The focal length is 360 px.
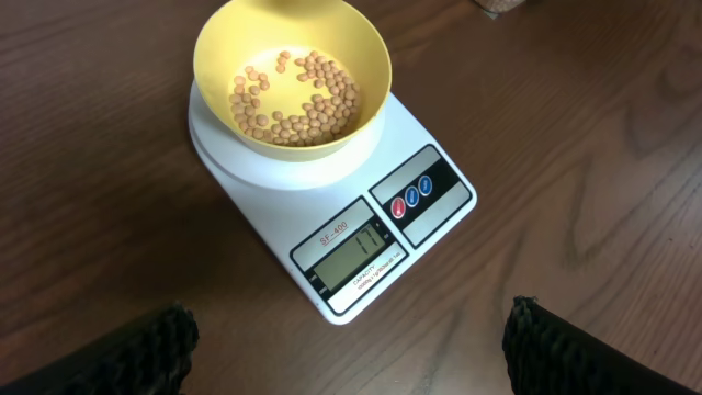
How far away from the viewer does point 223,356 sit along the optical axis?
232mm

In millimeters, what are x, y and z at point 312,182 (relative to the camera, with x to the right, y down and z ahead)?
(-29, -11, 246)

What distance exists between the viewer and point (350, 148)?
24.9 cm

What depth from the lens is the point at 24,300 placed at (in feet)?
0.740

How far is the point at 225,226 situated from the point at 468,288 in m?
0.189

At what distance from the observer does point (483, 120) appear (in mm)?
327

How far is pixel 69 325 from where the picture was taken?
8.84 inches

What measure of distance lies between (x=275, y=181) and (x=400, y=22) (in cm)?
21.8

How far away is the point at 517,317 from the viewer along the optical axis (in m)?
0.100

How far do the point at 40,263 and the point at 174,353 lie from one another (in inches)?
8.37

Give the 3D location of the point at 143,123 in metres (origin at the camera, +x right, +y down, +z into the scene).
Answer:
(-0.165, -0.058, 0.277)

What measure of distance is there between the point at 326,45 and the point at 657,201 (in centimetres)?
33.0

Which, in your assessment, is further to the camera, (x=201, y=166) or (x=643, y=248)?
(x=643, y=248)

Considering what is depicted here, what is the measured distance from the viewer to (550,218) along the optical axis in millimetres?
303

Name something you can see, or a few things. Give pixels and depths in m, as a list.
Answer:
- buttons [416,194]: 0.271 m
- bowl [368,59]: 0.246 m
- mid-table scale [275,209]: 0.247 m
- display [353,255]: 0.249 m

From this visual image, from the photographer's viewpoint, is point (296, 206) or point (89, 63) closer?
point (296, 206)

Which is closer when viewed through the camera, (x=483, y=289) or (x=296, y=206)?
(x=296, y=206)

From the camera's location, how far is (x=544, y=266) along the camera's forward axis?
288mm
